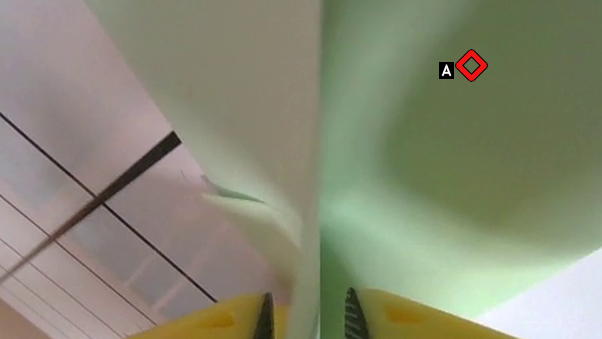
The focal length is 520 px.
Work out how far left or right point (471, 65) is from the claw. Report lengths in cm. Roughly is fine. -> 2 centimetres to the right
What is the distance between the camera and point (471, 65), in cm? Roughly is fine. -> About 7 centimetres
